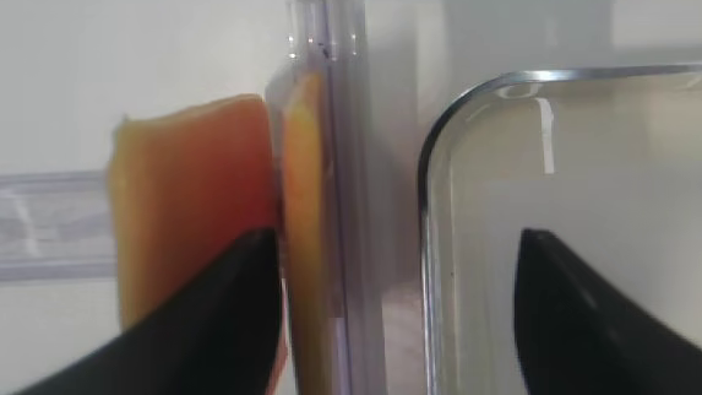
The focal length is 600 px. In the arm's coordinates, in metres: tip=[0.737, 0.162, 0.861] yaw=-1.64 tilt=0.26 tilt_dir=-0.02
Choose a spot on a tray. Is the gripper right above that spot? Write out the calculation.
Tray: pixel (652, 166)
Spot straight below the gripper: (397, 177)
Error right in the picture ≈ 0.079 m
Error up in the picture ≈ 0.003 m
Picture right, in the arm's axes = (cos(yaw), sin(yaw)) = (cos(-1.64), sin(-1.64)) = (-0.069, -0.998)
Picture up, in the arm's axes = (-sin(yaw), cos(yaw)) = (0.998, -0.069)
Move = error right × picture right + error up × picture up = 0.079 × (-0.069, -0.998) + 0.003 × (0.998, -0.069) = (-0.002, -0.079) m
New position = tip + move = (0.737, 0.162) + (-0.002, -0.079) = (0.735, 0.083) m
Length of the move = √((-0.002)² + (-0.079)²) = 0.079 m
Lined up (within 0.02 m)? 0.079 ≥ 0.02, so no
